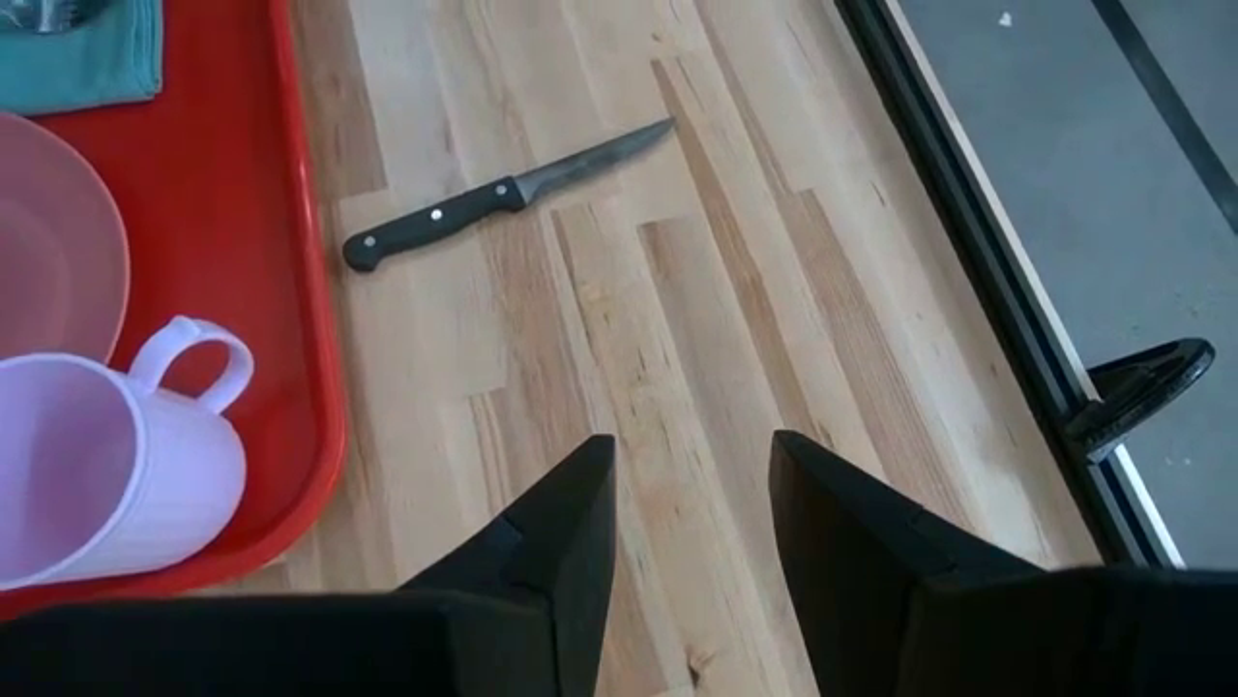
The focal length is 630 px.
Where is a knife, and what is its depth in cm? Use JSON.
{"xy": [414, 231], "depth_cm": 35.3}
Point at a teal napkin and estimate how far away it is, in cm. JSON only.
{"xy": [91, 66], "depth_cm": 37.4}
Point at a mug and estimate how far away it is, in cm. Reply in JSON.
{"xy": [157, 471], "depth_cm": 24.1}
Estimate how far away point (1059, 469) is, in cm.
34.4
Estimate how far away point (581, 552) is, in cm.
7.1
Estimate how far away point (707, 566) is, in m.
0.32
